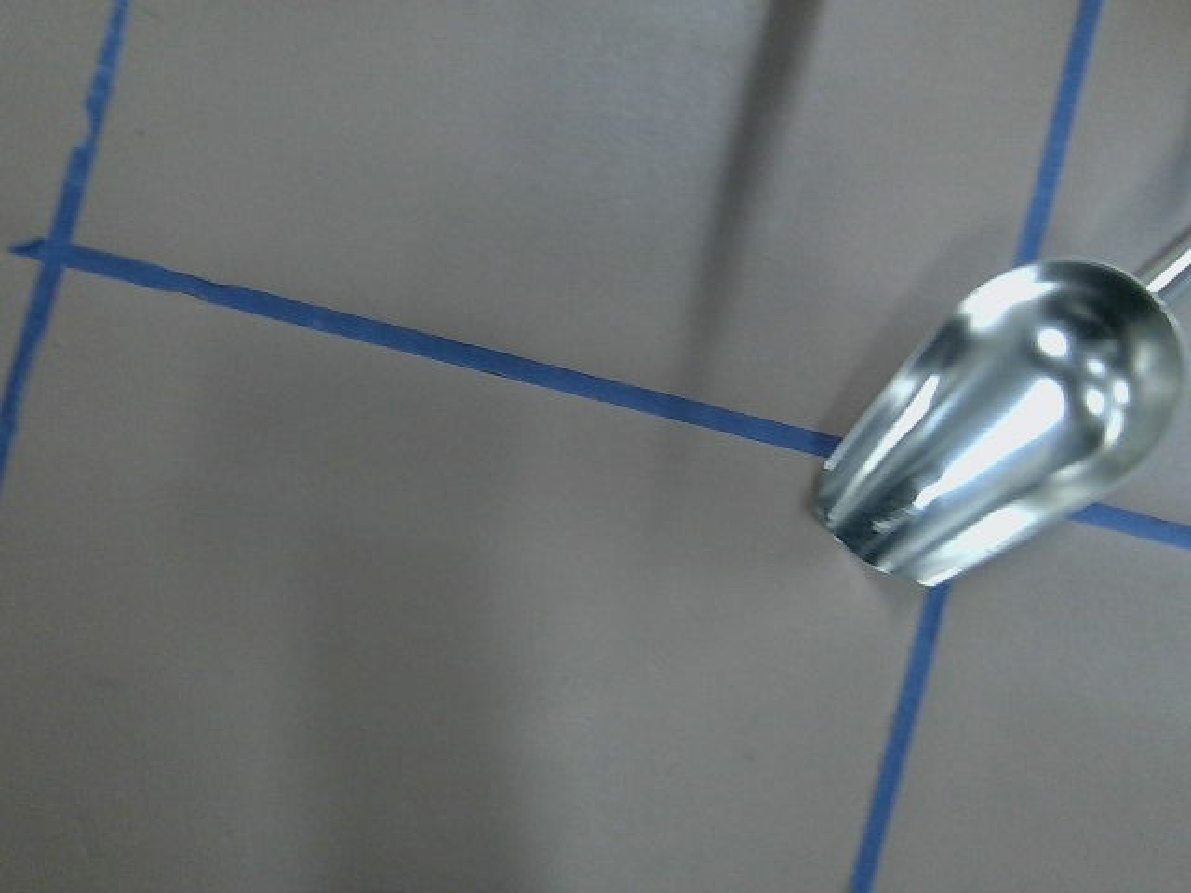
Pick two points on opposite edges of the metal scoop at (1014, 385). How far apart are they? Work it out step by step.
Physical size ~ 10.1 cm
Endpoints: (947, 318), (1114, 485)
Apparent size = sqrt((1114 - 947)**2 + (485 - 318)**2) = 236 px
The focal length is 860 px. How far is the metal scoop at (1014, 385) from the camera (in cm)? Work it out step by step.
Distance = focal length * physical size / apparent size = 860 * 10.1 / 236 = 36.8 cm
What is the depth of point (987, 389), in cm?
35.2
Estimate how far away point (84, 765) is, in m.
0.361
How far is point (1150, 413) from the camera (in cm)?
35.0
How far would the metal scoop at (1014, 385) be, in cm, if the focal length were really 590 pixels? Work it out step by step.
Distance = focal length * physical size / apparent size = 590 * 10.1 / 236 = 25.2 cm
